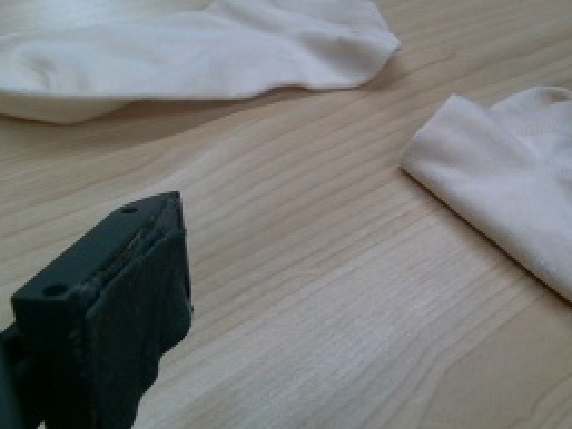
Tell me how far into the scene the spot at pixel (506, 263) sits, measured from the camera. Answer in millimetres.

Its depth is about 156 millimetres.

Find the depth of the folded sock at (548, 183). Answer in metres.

Roughly 0.17 metres from the viewpoint.

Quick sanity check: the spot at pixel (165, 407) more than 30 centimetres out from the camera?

no

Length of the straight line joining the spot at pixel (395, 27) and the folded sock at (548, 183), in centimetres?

Around 13 centimetres.

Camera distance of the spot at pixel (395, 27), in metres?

0.26 metres, roughly.

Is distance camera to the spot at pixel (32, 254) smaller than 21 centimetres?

yes

